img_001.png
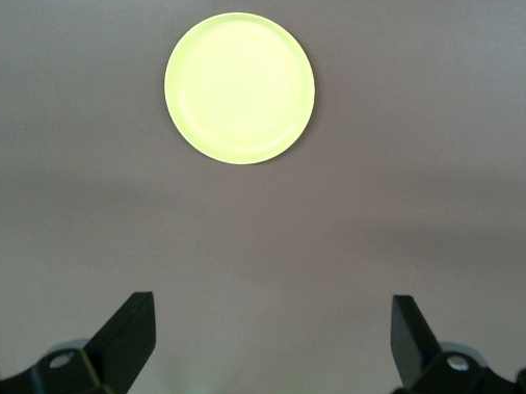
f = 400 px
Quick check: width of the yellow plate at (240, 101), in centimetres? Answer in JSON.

{"answer_cm": 18.9}

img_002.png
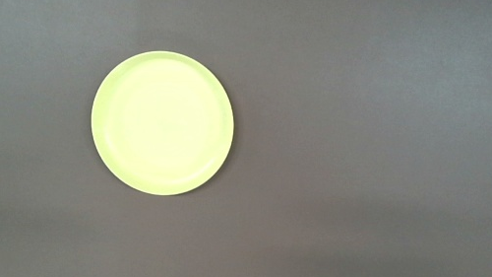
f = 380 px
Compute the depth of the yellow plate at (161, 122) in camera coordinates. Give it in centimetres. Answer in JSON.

{"answer_cm": 50.9}

